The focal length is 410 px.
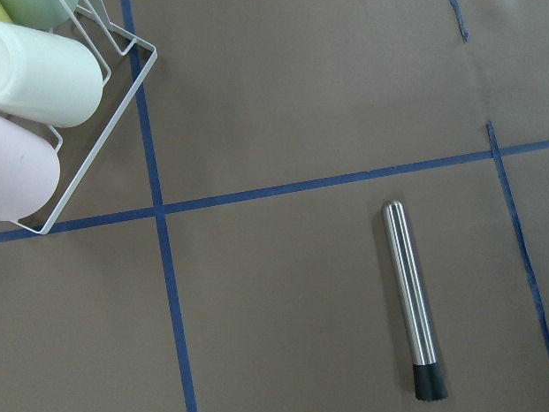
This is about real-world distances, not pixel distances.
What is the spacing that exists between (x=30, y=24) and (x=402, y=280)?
0.43m

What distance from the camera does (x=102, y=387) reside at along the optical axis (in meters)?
0.40

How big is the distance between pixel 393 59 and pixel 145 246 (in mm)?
363

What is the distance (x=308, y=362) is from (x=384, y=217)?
0.18 meters

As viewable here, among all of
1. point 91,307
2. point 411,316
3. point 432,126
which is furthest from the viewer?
point 432,126

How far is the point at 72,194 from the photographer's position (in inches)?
16.61

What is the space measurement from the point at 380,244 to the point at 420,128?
0.15m

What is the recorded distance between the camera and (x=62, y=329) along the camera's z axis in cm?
39.9

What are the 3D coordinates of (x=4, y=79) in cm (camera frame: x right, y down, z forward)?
(-17.9, -8.4, 27.4)

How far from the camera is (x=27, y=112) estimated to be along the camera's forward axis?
0.30 metres

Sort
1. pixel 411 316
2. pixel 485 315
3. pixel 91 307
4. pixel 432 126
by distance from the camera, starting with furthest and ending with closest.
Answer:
pixel 432 126 → pixel 485 315 → pixel 411 316 → pixel 91 307

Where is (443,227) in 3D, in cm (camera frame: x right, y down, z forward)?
(19.5, 2.5, 47.3)

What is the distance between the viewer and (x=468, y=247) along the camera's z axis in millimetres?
474

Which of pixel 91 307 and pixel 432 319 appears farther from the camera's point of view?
pixel 432 319

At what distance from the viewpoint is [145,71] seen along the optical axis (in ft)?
1.48

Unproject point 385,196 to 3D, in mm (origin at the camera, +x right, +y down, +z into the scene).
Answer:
(128, -11, 470)

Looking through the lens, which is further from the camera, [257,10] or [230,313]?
[257,10]

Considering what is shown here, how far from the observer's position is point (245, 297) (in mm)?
429

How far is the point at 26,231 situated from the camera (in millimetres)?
409

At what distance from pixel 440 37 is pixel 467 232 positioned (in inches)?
9.68

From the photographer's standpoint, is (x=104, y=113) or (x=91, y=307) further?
(x=104, y=113)

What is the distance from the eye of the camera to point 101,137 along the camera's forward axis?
0.43 m

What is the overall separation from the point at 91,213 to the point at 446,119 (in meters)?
0.42
